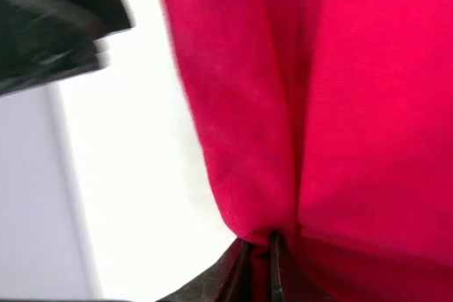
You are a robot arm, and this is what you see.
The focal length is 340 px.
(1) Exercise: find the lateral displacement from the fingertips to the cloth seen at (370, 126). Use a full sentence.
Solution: The left/right gap between the gripper fingers and the cloth seen at (370, 126) measures 0.033 m right.
